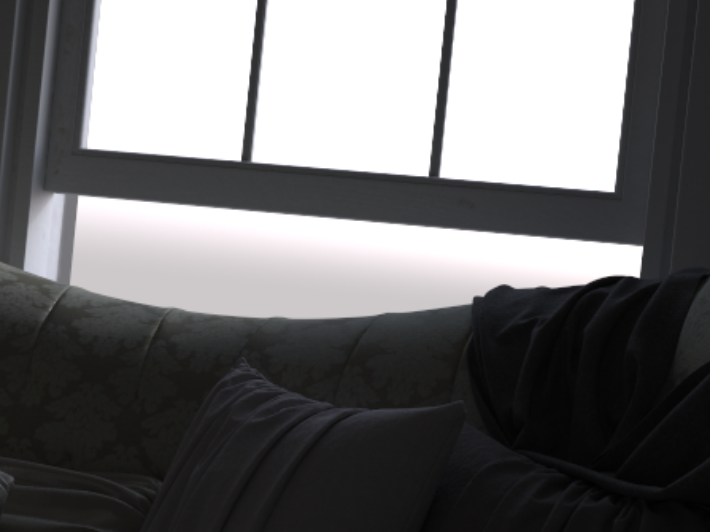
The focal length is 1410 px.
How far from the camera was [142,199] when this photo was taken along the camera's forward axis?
3189mm

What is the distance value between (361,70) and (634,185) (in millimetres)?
650

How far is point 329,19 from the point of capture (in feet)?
10.2

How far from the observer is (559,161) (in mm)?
2940

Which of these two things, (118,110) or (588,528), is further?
(118,110)

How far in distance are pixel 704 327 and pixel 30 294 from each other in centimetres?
128

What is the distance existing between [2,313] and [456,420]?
102 centimetres

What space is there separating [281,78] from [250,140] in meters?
0.15

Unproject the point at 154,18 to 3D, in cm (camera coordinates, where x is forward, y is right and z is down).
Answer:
(323, -44, -55)

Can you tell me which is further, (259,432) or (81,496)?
(81,496)

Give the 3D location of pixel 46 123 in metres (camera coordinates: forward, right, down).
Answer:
(3.25, -0.69, -0.32)

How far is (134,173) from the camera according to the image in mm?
3197

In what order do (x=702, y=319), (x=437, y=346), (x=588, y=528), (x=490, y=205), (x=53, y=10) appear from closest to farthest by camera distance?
(x=588, y=528), (x=702, y=319), (x=437, y=346), (x=490, y=205), (x=53, y=10)

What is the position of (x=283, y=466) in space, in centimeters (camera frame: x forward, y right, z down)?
(202, -10, 29)

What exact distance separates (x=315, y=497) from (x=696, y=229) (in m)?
1.13

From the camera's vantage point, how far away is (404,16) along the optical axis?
3057mm

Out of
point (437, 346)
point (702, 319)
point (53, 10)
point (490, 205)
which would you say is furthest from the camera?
point (53, 10)

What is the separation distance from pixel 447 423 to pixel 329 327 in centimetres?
58

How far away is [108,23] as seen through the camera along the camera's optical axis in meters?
3.26

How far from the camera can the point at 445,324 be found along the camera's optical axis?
2407 mm

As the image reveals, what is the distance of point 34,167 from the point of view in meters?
3.22

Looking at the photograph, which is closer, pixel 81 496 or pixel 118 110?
pixel 81 496

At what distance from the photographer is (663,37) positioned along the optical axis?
2.86 metres
